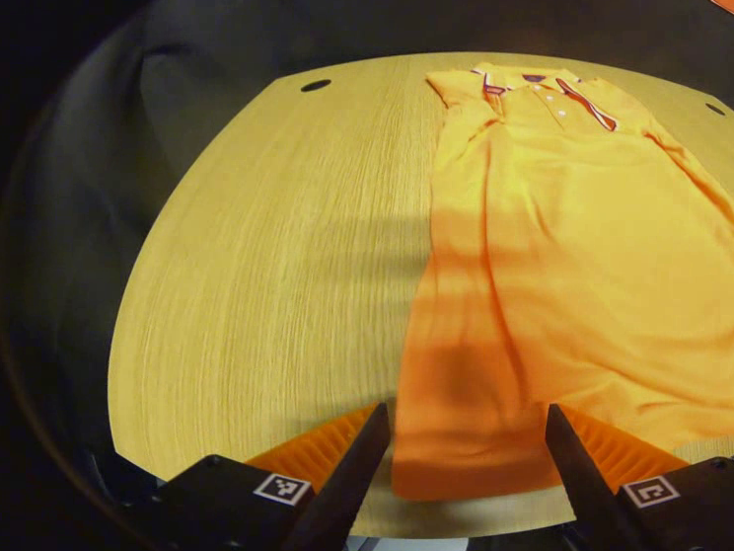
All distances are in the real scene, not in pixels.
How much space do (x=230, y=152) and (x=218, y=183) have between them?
85 mm

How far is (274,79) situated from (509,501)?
33.66 inches

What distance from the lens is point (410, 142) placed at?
0.30 metres

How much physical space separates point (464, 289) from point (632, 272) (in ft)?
0.40

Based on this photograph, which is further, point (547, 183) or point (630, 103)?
point (630, 103)

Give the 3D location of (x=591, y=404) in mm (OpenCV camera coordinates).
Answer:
(116, 82, 126)

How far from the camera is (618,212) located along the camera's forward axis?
0.19 metres

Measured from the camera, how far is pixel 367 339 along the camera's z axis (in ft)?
0.63

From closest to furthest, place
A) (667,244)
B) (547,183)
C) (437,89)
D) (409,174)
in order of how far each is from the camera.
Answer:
(667,244) < (547,183) < (409,174) < (437,89)

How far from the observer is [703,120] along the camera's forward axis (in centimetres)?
24.1

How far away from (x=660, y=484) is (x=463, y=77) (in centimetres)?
52.5

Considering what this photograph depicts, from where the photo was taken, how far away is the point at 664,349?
124 millimetres

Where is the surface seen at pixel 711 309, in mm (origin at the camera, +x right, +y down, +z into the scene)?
(237, 28, 120)

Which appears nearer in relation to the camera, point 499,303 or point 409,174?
point 499,303

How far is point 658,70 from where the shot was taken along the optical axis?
1.095 ft

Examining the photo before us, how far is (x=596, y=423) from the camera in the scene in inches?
3.70

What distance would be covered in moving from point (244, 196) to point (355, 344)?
231 millimetres

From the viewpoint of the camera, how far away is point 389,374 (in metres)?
0.18

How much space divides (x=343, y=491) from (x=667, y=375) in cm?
19.1

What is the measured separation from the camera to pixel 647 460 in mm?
57

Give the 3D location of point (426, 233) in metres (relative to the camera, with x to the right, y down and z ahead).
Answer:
(0.043, -0.035, 0.226)

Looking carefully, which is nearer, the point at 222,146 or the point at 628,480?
the point at 628,480

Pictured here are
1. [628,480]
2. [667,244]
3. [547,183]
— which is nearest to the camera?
[628,480]
